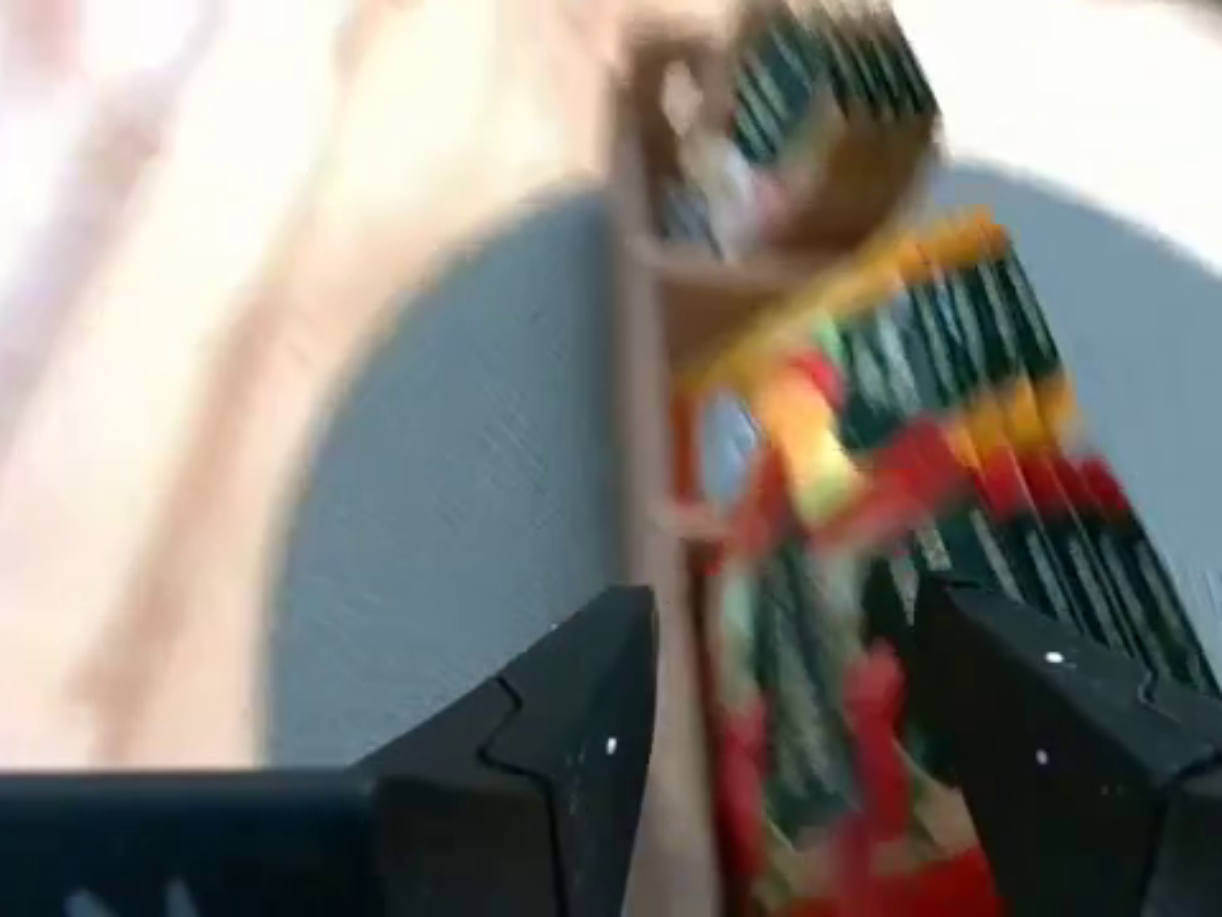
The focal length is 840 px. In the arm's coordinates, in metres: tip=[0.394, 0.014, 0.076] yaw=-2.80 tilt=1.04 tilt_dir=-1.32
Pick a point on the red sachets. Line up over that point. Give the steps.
Red sachets: pixel (826, 612)
Spot straight below the gripper: (754, 709)
Error right in the picture ≈ 0.010 m
Error up in the picture ≈ 0.012 m
Picture right, in the arm's axes = (cos(yaw), sin(yaw)) = (cos(-2.80), sin(-2.80)) = (-0.942, -0.335)
Picture up, in the arm's axes = (-sin(yaw), cos(yaw)) = (0.335, -0.942)
Move = error right × picture right + error up × picture up = 0.010 × (-0.942, -0.335) + 0.012 × (0.335, -0.942) = (-0.005, -0.015) m
New position = tip + move = (0.394, 0.014) + (-0.005, -0.015) = (0.389, -0.001) m
Distance to move = √((-0.005)² + (-0.015)²) = 0.016 m
Lined up to begin with (within 0.02 m)? 0.016 < 0.02, so yes
